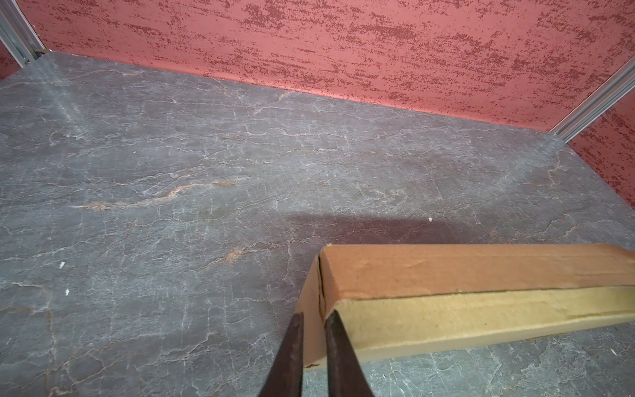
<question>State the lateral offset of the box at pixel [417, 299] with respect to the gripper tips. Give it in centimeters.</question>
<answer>4.4 cm to the right</answer>
